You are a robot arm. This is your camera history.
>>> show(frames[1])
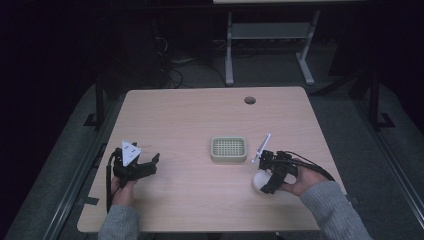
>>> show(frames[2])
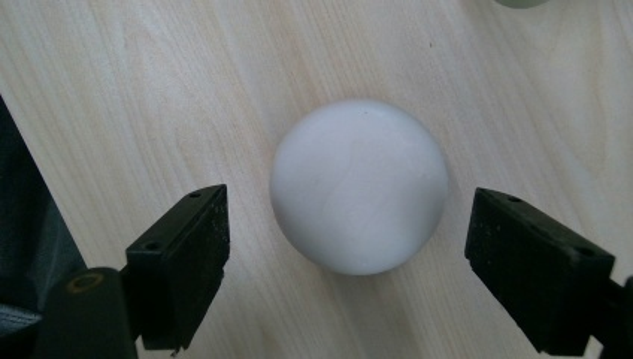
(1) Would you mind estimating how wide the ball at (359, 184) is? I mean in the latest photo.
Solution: About 6.3 cm
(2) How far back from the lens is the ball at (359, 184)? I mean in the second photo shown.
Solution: About 11.5 cm
